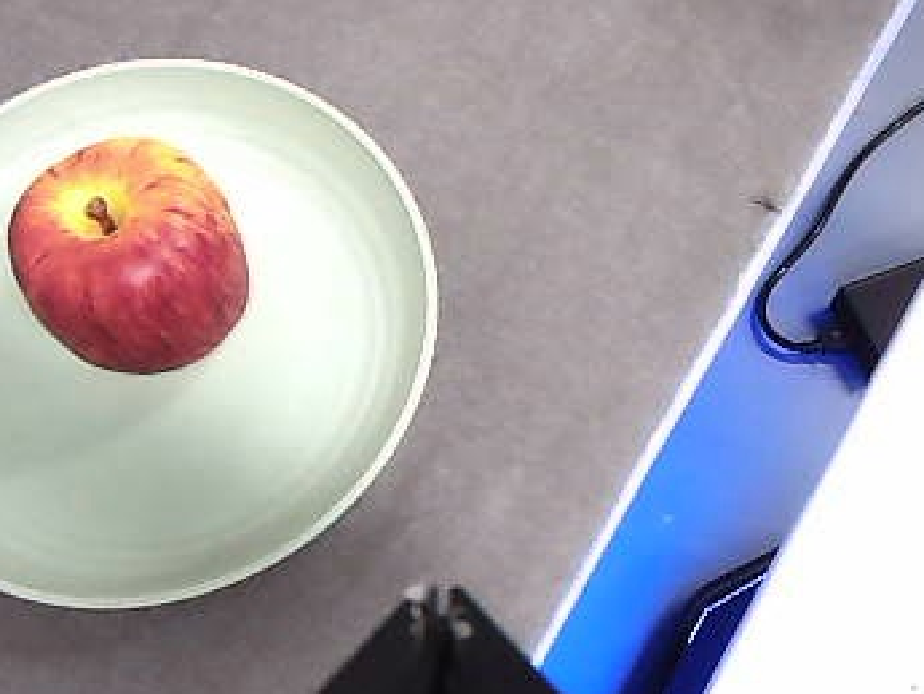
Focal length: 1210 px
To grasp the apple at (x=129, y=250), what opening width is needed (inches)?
Approximately 2.7in.

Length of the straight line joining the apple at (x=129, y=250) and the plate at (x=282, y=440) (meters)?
0.084m

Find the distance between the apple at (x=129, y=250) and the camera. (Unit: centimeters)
The depth is 37.3cm.

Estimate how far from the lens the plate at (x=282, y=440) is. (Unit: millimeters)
It's roughly 414mm from the lens.

